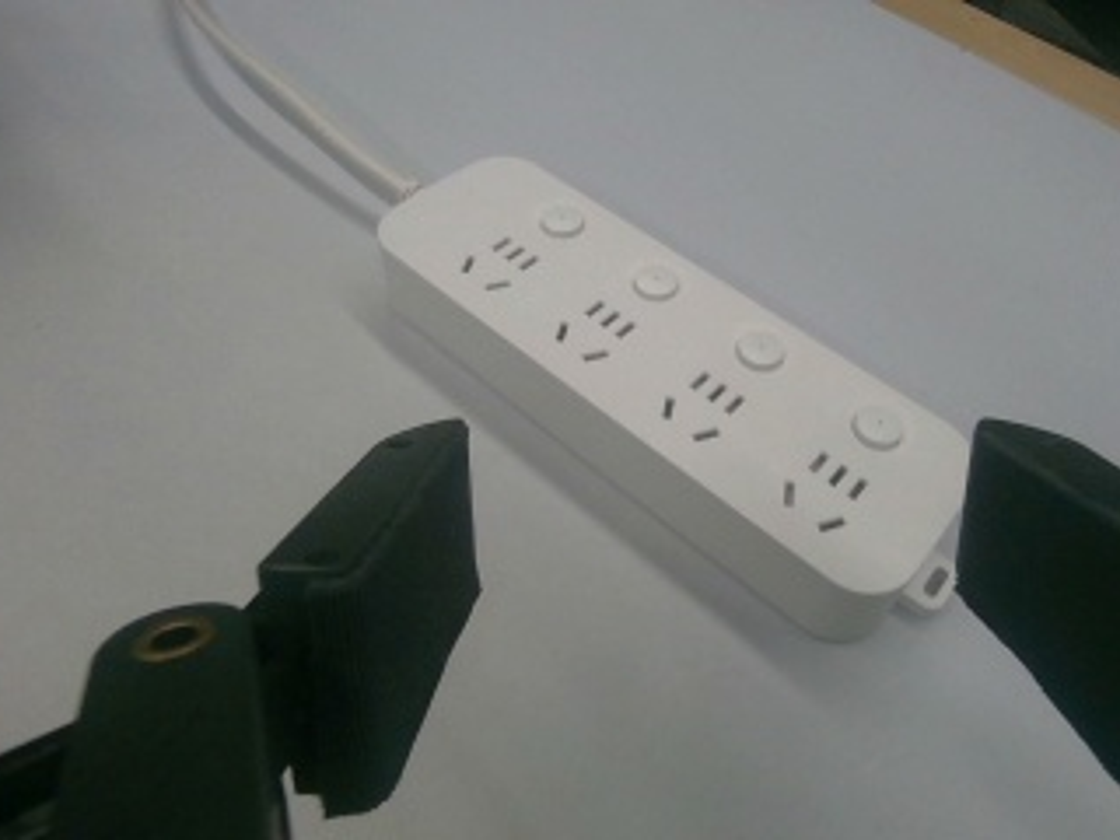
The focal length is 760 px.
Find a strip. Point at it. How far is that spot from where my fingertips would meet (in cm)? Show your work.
Where the fingertips would meet: at (692, 464), depth ≈ 11.2 cm
Strip: at (680, 376), depth ≈ 22.6 cm
Forward = object depth - fingertip depth = 22.6 - 11.2 = 11.4 cm
Right of the fingertips ≈ 0.5 cm
Down from the fingertips ≈ -1.9 cm
Total distance = √(forward² + right² + down²) = √(11.4² + 0.5² + (-1.9)²) = 11.6 cm
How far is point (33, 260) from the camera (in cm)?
27.2
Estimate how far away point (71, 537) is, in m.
0.212
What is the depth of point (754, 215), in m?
0.321
